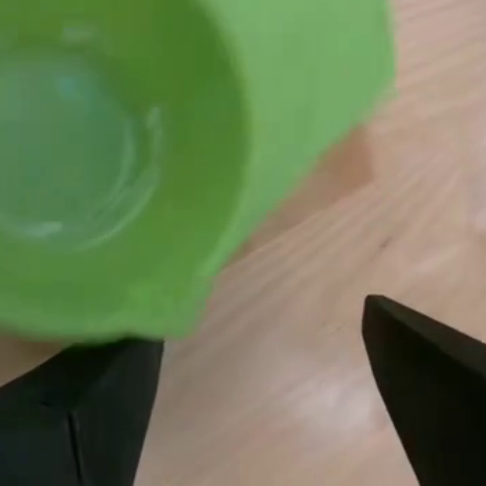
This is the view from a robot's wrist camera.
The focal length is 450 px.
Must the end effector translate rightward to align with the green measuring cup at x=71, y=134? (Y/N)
N
